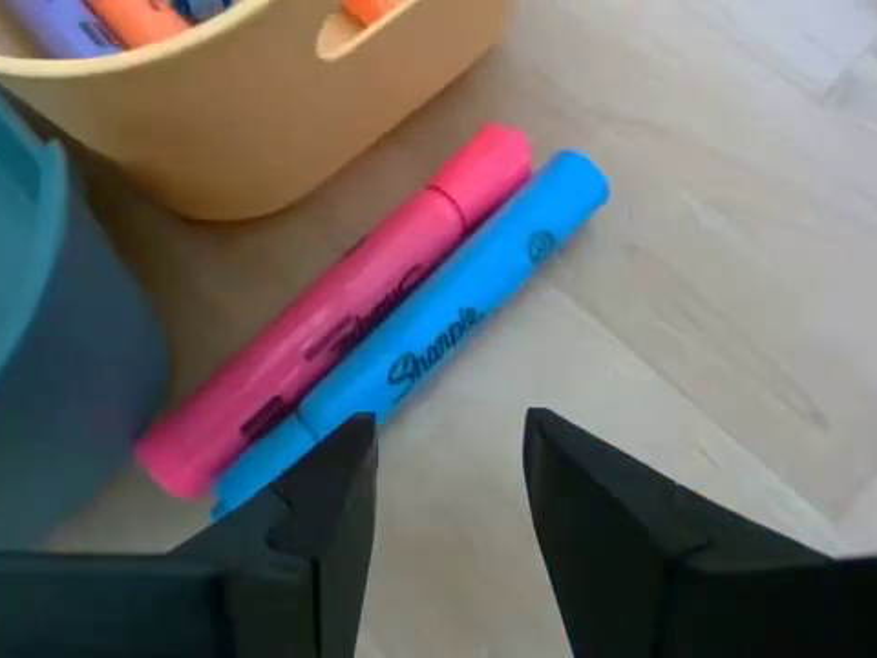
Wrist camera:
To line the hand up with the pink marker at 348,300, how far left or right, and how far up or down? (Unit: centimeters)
2.0 centimetres to the left and 1.2 centimetres up, roughly.
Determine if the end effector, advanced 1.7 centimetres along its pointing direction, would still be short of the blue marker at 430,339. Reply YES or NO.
YES
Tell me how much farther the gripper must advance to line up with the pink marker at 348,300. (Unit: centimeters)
4.3 centimetres forward.
